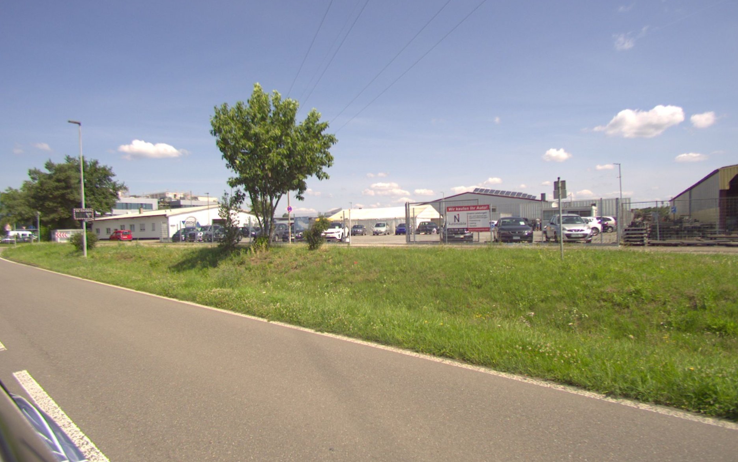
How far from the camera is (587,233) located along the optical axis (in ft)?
64.7

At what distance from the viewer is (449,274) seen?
9156mm

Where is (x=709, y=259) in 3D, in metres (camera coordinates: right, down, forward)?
(6.82, 0.56, 8.05)

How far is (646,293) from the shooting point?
665 centimetres

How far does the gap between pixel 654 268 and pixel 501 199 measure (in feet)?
227

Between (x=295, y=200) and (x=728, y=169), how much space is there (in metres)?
24.7

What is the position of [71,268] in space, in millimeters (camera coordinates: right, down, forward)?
(-14044, 1728, 18240)

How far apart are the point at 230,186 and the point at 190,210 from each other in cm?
6275

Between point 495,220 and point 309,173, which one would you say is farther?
point 495,220

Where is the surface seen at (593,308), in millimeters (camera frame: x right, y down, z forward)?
(3816, 1268, 6781)

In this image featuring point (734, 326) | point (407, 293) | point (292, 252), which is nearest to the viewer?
point (734, 326)

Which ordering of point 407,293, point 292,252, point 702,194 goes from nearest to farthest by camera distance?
point 407,293 < point 292,252 < point 702,194

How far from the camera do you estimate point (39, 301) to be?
31.7 feet

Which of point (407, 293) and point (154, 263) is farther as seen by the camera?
point (154, 263)

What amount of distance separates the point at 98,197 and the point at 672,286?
234ft

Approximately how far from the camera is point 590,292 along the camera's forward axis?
7083mm

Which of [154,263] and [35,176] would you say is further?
[35,176]

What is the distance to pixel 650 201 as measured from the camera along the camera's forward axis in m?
21.5

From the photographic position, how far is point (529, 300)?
7.43 m

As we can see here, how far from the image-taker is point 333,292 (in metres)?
10.2

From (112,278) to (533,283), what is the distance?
14.1 m

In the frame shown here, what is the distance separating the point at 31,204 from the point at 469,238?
2226 inches

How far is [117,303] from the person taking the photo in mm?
9280
